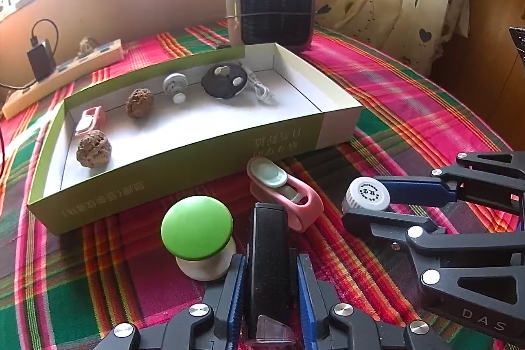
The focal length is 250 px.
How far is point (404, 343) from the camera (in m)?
0.06
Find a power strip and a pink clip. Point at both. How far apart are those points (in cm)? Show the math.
Power strip: pixel (110, 52), depth ~ 29.9 cm
Pink clip: pixel (286, 192), depth ~ 13.8 cm
Gap across the image ~ 35.9 cm
Depth gap = 29.9 - 13.8 = 16.1 cm
Straight-line distance = sqrt(gap across the image**2 + depth gap**2) = sqrt(35.9**2 + 16.1**2) = 39.3 cm
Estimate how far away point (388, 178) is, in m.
0.15
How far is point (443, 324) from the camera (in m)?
0.11
